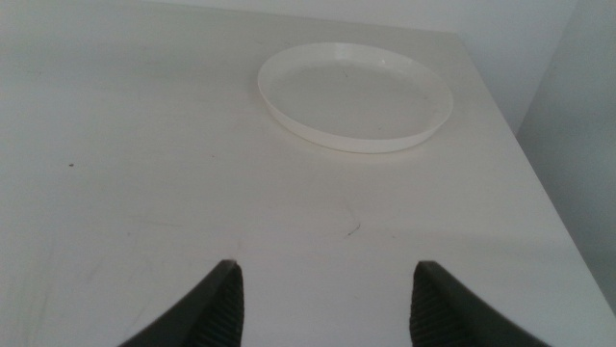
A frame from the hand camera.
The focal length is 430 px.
**Can you estimate how far point (264, 219) is from the white bowl @ (356, 95)?
A: 12.0 inches
B: 18.7 inches
C: 29.0 inches
D: 7.7 inches**
D

**Can you estimate how far point (489, 317) is from point (567, 94)?
A: 23.4 inches
B: 88.7 inches
C: 45.6 inches**
A

**Can you estimate how far point (72, 15) is from point (116, 166)?
A: 5.5 inches
B: 8.1 inches
C: 12.0 inches**
C

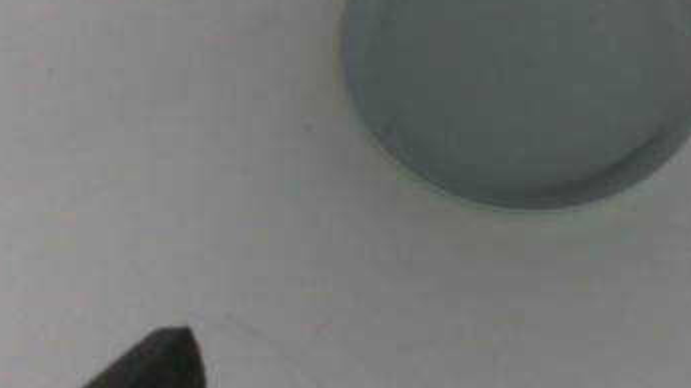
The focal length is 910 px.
**Can you estimate how far point (537, 181) is from the grey-blue bowl @ (529, 41)?
A: 4.9 inches
B: 7.4 inches
C: 11.0 inches
D: 3.3 inches**
D

**Can you estimate how far point (101, 175) is from point (203, 343)?
A: 1.4 inches
B: 2.4 inches
C: 6.9 inches
D: 4.1 inches**
D

**Can you estimate how far point (629, 59) is from point (381, 291)?
A: 14.7 inches
B: 7.0 inches**
B

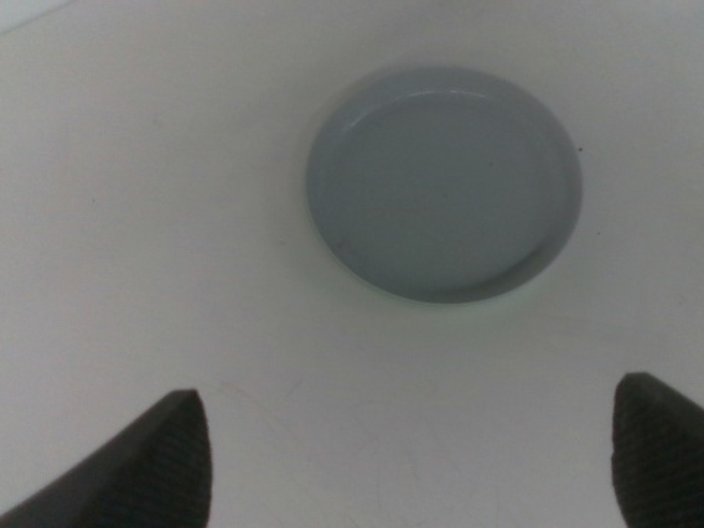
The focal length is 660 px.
**Can you estimate how far the grey-blue bowl @ (443, 185) is from point (321, 276)?
A: 8.4 inches
B: 16.2 inches
C: 31.2 inches
D: 4.4 inches**
D

**Can you estimate how far point (549, 116) is from point (408, 349)?
A: 3.9 inches
B: 8.5 inches**
B

**Can you estimate how far point (134, 62) is from point (253, 33)?
A: 3.9 inches
B: 1.9 inches**
A

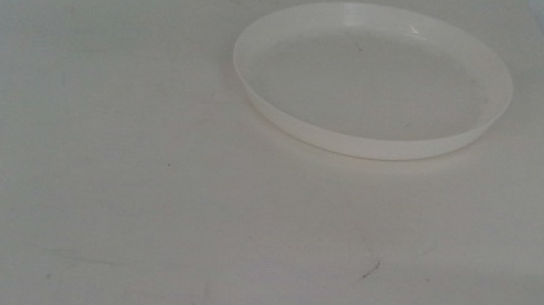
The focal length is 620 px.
**Can you estimate how far point (356, 224) is from point (28, 229)?
A: 1.6 inches
B: 3.2 inches
C: 6.4 inches
D: 12.8 inches**
C

**Can you estimate how far the white bowl @ (373, 74) is from point (274, 182)?
A: 5.7 inches
B: 9.4 inches**
A

**Can you estimate how far point (137, 287) is from point (452, 192)?
A: 7.1 inches
B: 4.2 inches**
A

